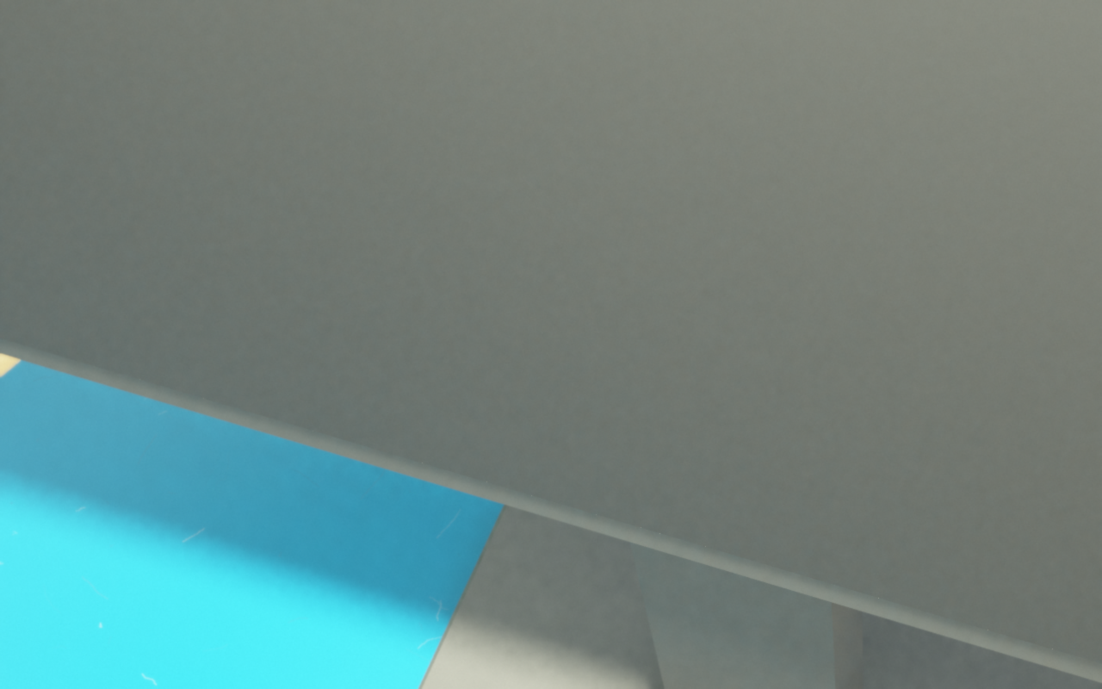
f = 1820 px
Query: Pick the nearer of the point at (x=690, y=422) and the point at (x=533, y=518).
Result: The point at (x=690, y=422).
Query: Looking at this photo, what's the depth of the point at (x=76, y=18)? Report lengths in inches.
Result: 13.9 inches.
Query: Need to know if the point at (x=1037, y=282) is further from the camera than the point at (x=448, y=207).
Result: No.
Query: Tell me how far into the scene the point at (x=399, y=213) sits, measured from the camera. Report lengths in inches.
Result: 14.4 inches.
